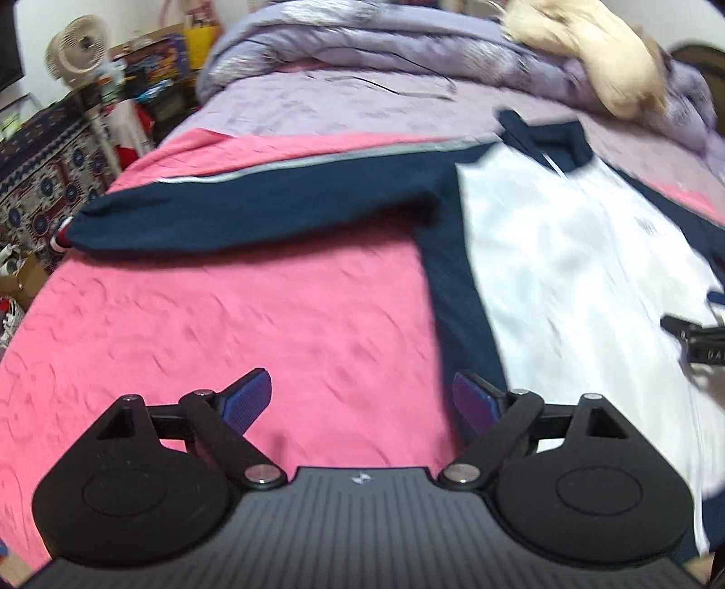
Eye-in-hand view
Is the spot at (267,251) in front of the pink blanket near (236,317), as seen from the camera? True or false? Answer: false
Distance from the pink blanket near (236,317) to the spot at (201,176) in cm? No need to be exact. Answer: 24
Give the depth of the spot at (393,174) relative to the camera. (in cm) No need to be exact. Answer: 36
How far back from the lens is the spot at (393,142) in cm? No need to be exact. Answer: 45
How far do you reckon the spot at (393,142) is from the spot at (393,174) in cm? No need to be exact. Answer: 12
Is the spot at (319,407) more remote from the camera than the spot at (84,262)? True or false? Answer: false
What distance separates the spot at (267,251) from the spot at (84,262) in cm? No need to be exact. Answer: 22
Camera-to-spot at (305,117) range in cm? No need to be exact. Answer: 55
